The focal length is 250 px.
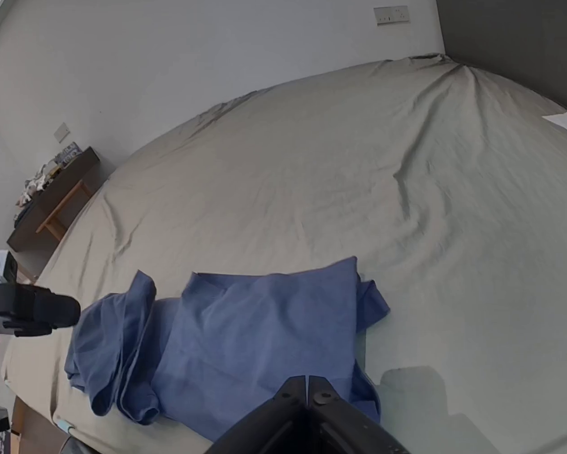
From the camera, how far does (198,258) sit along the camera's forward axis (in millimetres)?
364

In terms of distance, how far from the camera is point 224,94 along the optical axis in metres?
1.30

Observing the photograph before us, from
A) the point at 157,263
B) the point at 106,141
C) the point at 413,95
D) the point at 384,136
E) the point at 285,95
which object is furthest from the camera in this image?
the point at 106,141

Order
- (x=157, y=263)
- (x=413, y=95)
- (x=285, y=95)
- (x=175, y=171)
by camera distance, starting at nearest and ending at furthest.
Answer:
(x=157, y=263), (x=413, y=95), (x=175, y=171), (x=285, y=95)

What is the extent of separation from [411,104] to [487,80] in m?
0.43

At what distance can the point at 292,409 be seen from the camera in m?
0.07

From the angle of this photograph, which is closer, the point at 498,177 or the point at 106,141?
the point at 498,177

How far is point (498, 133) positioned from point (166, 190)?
769 millimetres

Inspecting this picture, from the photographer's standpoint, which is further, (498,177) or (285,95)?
(285,95)

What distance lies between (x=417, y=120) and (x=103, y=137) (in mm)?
1851

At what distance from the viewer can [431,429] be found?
4.73 inches

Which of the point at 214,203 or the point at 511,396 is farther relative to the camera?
the point at 214,203

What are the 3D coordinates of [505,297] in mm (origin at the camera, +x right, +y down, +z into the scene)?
(201, 57, 165)

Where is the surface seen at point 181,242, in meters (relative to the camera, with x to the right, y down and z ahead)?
(-0.173, 0.023, 0.414)

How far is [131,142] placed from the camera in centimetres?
148.5

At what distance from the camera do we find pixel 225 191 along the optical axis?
0.49 metres

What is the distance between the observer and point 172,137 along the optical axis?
1216 mm

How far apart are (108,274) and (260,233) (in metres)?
0.36

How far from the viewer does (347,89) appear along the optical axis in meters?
0.79

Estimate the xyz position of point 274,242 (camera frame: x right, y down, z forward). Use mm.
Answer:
(-12, 20, 327)

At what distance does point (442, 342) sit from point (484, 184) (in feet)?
0.78

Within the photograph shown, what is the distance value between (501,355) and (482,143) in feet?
1.20

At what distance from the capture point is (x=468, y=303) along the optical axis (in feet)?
0.58
